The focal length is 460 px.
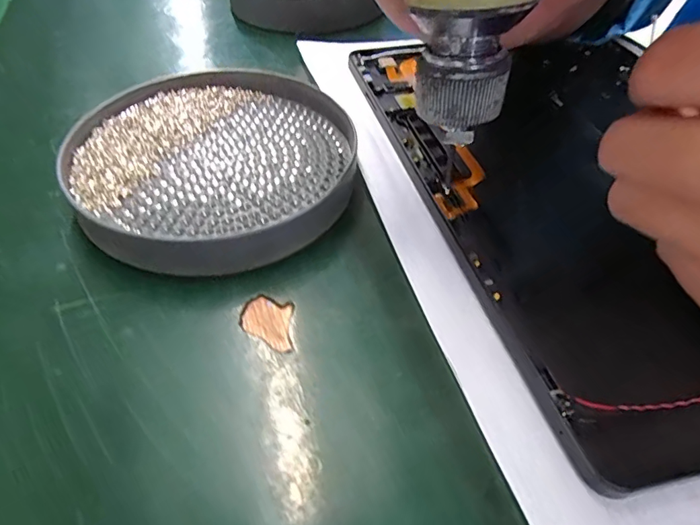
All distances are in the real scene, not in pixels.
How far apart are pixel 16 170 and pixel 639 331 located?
0.821 ft

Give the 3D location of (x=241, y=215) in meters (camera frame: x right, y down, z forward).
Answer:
(-0.040, -0.017, 0.166)

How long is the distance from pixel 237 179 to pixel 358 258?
0.194ft

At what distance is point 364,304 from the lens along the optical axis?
0.152 metres

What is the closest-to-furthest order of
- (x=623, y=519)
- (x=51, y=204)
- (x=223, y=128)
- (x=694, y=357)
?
(x=623, y=519) < (x=694, y=357) < (x=51, y=204) < (x=223, y=128)

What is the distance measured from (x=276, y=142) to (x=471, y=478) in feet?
0.483

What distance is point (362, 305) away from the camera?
152 mm

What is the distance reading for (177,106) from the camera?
0.207 metres

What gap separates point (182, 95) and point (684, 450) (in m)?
0.227

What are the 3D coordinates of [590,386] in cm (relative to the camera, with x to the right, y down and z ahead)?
(7.6, 4.0, 15.3)

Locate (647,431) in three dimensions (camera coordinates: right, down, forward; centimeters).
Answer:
(7.9, 4.5, 12.9)

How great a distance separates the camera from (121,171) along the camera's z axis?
6.85 inches

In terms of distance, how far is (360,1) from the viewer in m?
0.290

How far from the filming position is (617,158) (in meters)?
0.144

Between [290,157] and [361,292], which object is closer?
[361,292]

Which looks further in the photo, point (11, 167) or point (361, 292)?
point (11, 167)

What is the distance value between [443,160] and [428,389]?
0.108 m

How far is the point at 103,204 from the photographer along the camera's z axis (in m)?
0.164

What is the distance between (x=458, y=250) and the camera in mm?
175

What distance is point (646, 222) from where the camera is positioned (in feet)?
0.478

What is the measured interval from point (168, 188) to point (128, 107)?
0.187 feet

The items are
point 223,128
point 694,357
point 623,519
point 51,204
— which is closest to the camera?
point 623,519

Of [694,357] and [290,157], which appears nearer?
[694,357]
